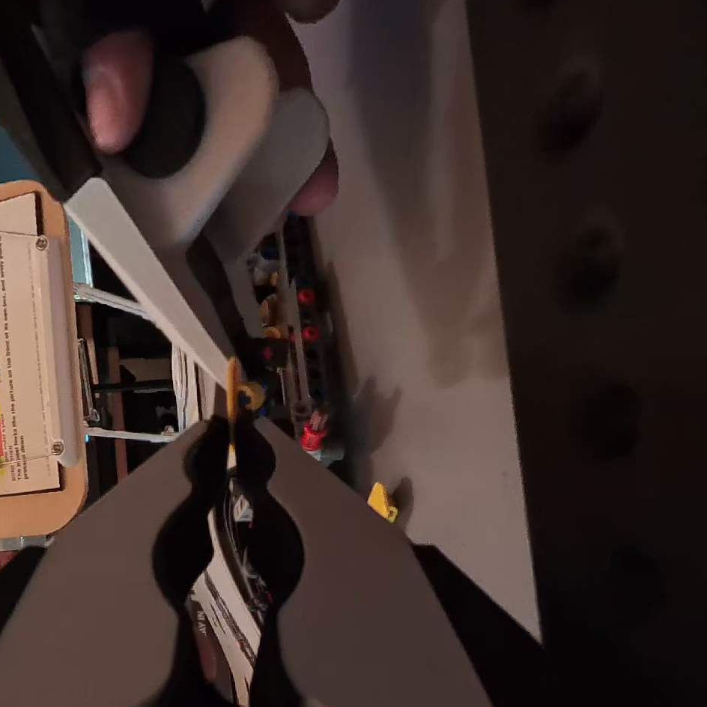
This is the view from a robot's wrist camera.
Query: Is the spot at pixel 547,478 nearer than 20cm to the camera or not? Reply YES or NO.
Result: YES
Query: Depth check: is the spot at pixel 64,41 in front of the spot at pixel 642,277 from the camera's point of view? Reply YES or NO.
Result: NO
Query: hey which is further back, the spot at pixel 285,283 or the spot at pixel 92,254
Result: the spot at pixel 92,254
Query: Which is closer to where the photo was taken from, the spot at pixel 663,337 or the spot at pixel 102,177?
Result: the spot at pixel 663,337
